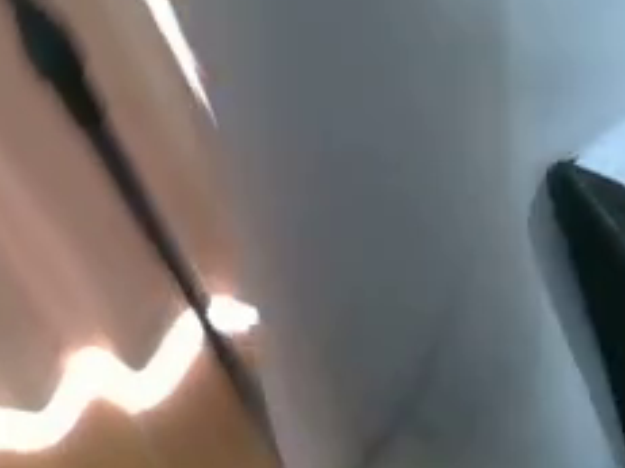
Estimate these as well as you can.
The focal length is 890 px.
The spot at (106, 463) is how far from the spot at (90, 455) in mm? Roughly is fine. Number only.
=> 29
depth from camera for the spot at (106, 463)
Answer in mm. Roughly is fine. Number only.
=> 1191
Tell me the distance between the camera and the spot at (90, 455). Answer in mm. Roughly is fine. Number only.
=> 1201
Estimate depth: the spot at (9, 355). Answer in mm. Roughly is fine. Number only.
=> 1098
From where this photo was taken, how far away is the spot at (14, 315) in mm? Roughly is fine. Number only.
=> 1048
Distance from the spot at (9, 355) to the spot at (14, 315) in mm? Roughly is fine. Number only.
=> 81
